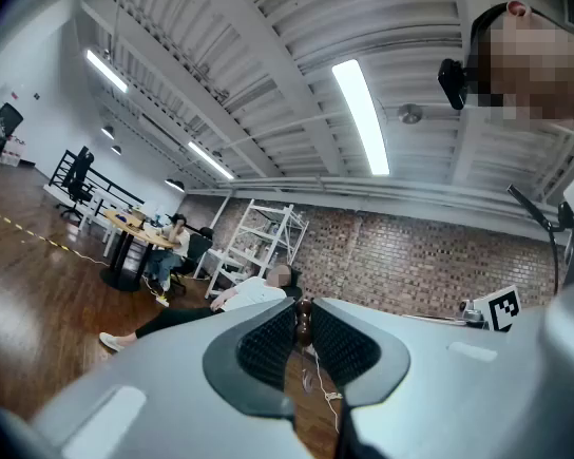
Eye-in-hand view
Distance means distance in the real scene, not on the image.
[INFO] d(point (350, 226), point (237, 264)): 2150 millimetres
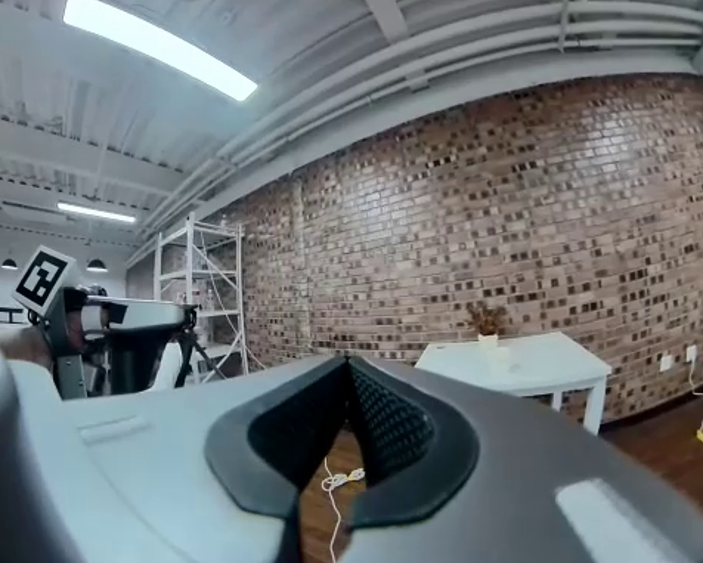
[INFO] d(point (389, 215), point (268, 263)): 1286 millimetres
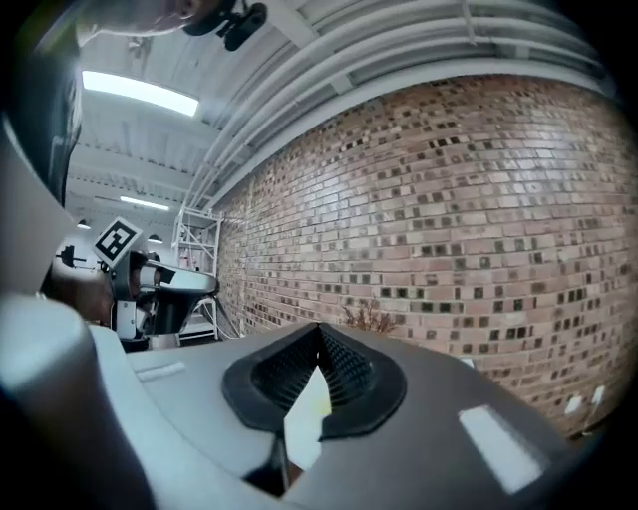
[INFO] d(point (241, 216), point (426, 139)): 1845 millimetres
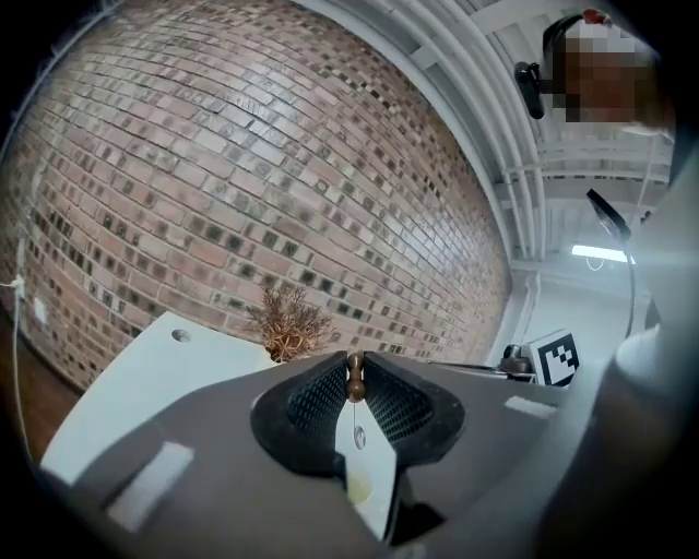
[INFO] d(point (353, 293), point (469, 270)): 1068 millimetres
